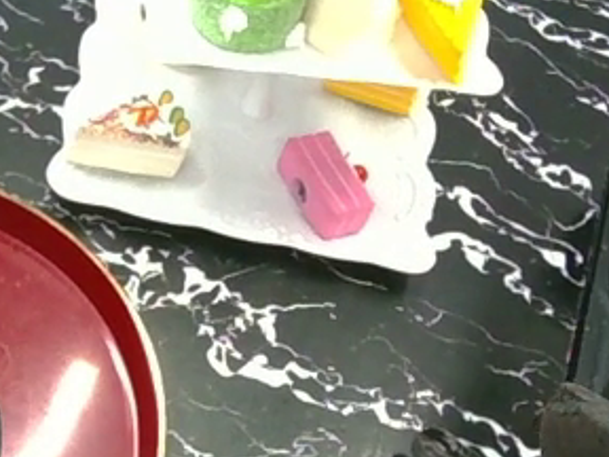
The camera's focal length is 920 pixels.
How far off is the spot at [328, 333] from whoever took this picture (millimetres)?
561 mm
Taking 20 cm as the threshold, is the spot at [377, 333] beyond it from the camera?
Yes
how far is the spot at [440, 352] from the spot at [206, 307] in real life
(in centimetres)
15.1 cm
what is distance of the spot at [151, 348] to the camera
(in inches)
19.4 in
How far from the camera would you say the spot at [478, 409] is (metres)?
0.562 m
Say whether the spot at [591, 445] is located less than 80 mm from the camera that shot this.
No
